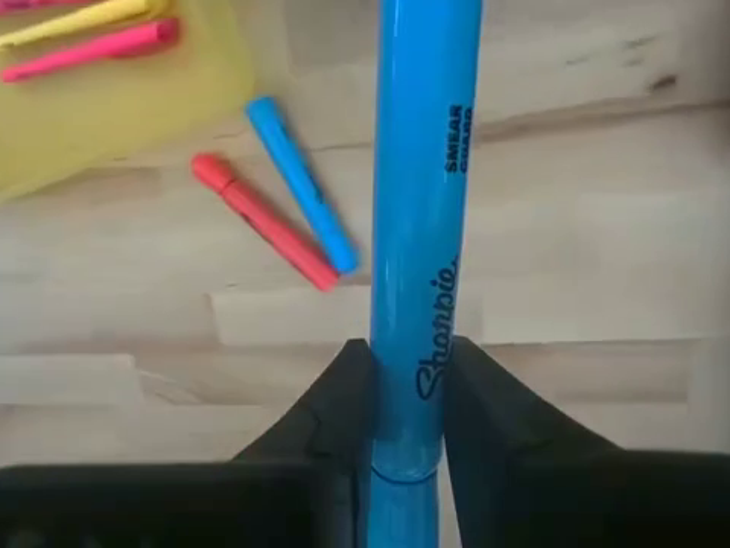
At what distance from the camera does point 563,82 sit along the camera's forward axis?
0.914ft

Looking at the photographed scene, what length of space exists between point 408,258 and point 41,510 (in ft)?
0.215

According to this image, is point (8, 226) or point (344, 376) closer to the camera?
point (344, 376)

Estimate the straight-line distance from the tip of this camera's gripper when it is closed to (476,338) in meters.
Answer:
0.235

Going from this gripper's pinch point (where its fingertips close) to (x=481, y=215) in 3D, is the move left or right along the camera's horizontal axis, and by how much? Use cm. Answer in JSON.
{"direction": "right", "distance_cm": 6.4}

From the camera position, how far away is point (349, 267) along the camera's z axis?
0.318 metres

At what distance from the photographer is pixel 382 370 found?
0.309ft

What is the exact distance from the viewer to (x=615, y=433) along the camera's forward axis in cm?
33.5

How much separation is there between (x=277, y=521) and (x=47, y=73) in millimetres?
394

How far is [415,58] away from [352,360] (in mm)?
54

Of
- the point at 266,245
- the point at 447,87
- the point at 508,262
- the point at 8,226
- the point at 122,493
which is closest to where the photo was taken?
the point at 122,493

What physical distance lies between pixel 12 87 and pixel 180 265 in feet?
0.553

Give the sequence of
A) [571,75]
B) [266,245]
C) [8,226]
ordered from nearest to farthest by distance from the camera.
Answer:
[571,75] < [266,245] < [8,226]

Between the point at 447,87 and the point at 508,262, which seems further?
the point at 508,262

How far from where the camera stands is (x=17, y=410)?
0.427 meters

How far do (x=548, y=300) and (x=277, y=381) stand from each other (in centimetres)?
20.1

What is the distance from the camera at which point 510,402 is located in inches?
2.94

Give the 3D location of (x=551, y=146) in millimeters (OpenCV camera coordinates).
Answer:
(109, -74, 289)

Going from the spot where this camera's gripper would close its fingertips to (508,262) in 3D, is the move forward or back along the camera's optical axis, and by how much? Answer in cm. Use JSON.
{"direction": "forward", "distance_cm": 20.5}

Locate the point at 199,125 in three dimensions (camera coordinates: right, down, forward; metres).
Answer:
(-0.109, -0.098, 0.322)

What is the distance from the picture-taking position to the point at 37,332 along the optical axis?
39.7cm

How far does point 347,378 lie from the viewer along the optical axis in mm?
83

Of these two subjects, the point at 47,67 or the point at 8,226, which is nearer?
the point at 47,67

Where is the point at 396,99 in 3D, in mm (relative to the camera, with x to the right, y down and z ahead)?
(5, -30, 85)

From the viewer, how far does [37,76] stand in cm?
33.1

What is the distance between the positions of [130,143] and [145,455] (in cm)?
26.0

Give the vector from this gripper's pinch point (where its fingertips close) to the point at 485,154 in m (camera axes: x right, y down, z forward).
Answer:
(0.064, -0.091, 0.188)
